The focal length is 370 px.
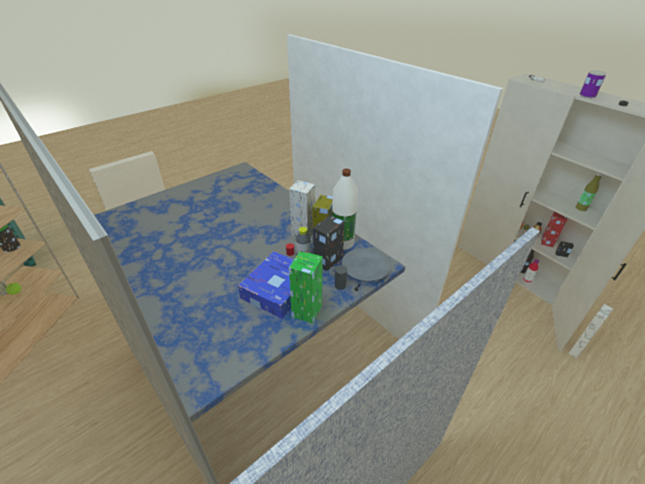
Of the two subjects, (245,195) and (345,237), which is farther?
(245,195)

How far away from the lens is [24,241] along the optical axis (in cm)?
208.2

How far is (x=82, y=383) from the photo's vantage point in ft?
6.280

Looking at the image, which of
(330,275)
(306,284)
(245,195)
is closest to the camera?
(306,284)

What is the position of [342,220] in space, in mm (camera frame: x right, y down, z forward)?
(70, -77, 1336)

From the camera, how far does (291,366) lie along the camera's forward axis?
6.565 ft

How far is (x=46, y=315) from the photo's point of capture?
7.371 feet

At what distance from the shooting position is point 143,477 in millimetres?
1584

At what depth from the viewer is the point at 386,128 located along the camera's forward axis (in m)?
1.570

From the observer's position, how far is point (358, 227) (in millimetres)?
1998

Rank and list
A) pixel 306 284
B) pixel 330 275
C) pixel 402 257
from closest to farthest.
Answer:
pixel 306 284 < pixel 330 275 < pixel 402 257

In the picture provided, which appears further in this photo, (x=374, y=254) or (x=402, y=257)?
(x=402, y=257)

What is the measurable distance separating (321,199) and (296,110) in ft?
2.648

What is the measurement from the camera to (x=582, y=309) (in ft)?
6.290

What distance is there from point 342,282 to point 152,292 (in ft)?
2.063

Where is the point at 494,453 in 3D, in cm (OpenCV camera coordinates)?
(76.7, 94.3, 167.0)

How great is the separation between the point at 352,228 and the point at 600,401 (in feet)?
5.263

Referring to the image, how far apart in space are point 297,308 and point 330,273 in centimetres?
22.6

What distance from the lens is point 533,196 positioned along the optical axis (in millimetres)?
2224

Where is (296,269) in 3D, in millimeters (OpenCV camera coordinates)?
(-70, 76, 1026)

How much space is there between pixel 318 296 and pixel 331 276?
7.07 inches

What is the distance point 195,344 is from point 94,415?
1.138 meters
